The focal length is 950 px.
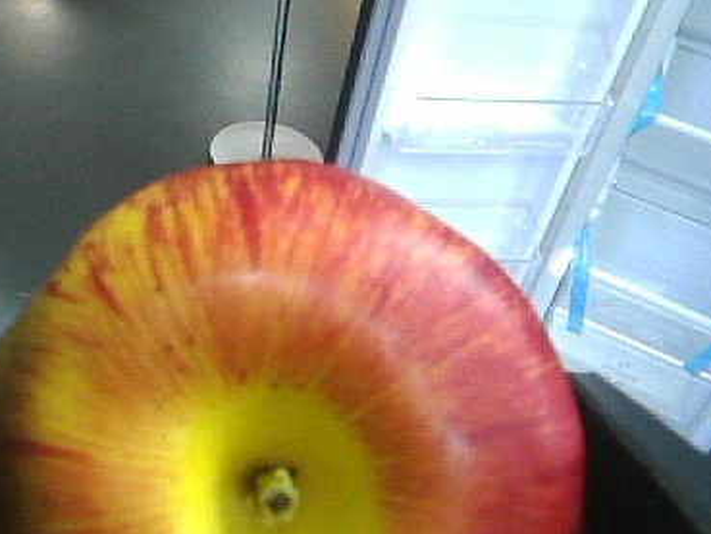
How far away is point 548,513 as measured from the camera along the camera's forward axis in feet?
0.33

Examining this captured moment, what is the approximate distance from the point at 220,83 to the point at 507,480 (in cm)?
248.4

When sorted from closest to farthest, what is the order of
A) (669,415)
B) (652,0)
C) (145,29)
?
(652,0)
(669,415)
(145,29)

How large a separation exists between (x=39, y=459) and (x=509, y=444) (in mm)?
47

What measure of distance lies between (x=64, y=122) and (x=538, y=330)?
7.457 ft

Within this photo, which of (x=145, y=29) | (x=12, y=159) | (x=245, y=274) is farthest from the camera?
(x=145, y=29)

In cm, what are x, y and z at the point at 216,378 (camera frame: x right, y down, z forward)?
(-1.4, 1.1, 9.6)

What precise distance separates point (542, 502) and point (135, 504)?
0.04m

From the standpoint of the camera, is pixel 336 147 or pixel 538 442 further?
pixel 336 147

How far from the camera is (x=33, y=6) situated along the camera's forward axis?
8.551 feet

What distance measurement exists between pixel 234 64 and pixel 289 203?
256.9 centimetres

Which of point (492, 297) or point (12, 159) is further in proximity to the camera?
point (12, 159)

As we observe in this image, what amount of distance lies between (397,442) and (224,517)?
19 mm

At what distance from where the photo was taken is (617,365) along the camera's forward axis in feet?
5.65

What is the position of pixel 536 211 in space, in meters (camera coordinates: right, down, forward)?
(0.262, -0.083, 1.410)

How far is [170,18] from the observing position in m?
2.71

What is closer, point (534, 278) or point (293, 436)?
point (293, 436)

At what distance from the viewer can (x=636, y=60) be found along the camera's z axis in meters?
1.24

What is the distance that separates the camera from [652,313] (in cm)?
164.7

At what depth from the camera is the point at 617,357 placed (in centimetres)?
172.3

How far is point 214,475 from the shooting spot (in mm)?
95

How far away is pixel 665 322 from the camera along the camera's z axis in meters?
1.65

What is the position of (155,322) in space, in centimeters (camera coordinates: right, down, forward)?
(-2.0, 0.6, 9.6)
